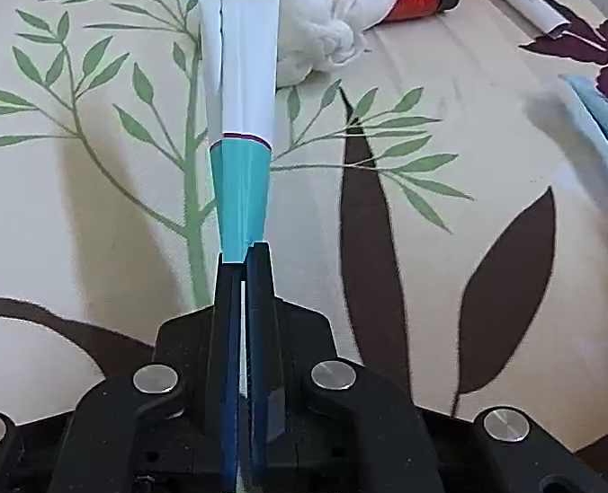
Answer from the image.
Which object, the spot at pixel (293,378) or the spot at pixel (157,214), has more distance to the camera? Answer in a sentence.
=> From the camera's viewpoint, the farther of the spot at pixel (293,378) and the spot at pixel (157,214) is the spot at pixel (157,214).
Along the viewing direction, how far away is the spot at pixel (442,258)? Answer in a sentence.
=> The camera sees the spot at pixel (442,258) at a depth of 17.1 centimeters.
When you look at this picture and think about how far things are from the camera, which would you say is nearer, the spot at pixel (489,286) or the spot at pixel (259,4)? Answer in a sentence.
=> Between the spot at pixel (489,286) and the spot at pixel (259,4), the one that comes first in depth is the spot at pixel (259,4).
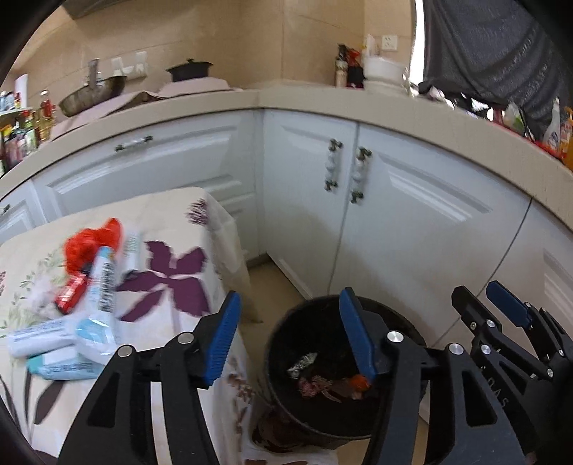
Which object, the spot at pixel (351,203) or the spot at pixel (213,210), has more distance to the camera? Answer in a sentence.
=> From the camera's viewpoint, the farther of the spot at pixel (351,203) and the spot at pixel (213,210) is the spot at pixel (351,203).
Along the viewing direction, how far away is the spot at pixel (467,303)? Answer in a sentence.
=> The camera sees the spot at pixel (467,303) at a depth of 11.4 centimeters.
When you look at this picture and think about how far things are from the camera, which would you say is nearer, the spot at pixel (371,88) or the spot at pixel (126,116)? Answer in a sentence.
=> Between the spot at pixel (371,88) and the spot at pixel (126,116), the one that comes first in depth is the spot at pixel (126,116).
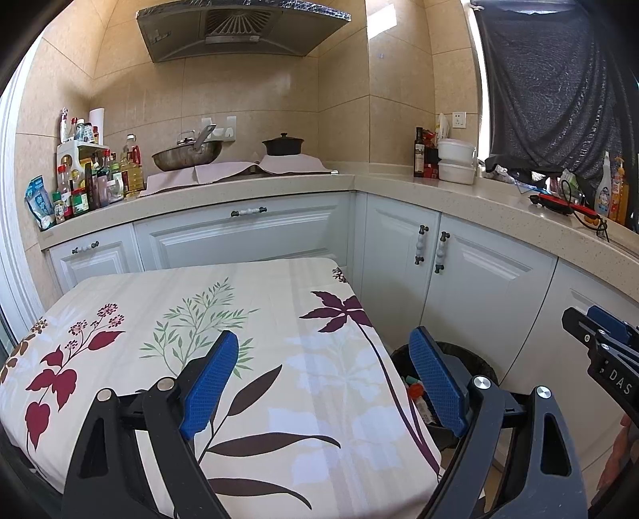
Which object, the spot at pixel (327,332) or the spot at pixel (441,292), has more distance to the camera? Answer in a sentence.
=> From the camera's viewpoint, the farther of the spot at pixel (327,332) and the spot at pixel (441,292) is the spot at pixel (441,292).
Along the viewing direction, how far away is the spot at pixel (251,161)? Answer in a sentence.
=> The camera sees the spot at pixel (251,161) at a depth of 120.3 centimeters.
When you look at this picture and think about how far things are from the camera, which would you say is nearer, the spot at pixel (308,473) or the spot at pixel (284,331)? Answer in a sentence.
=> Between the spot at pixel (308,473) and the spot at pixel (284,331), the one that comes first in depth is the spot at pixel (308,473).
